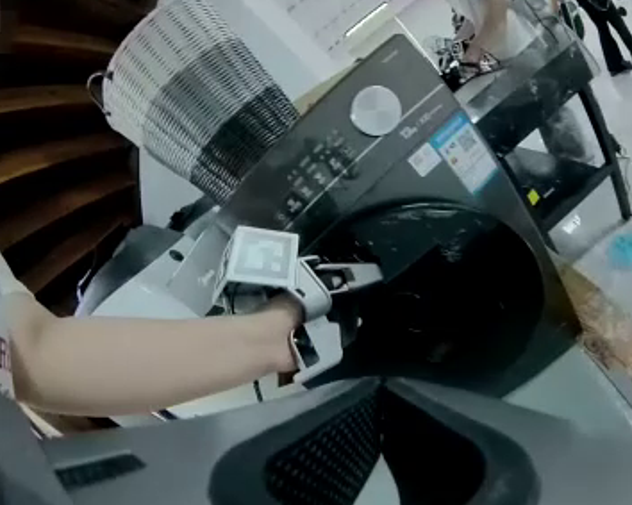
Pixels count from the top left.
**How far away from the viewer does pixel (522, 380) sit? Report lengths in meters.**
0.528 meters, roughly.

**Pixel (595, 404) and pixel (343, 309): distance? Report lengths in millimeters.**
Best guess: 643 millimeters.

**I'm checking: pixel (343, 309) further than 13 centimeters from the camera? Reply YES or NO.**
YES

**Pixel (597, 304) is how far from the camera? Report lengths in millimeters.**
Its depth is about 470 millimeters.

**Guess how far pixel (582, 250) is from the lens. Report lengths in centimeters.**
Maybe 78.2 centimeters.

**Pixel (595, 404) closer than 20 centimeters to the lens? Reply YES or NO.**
NO

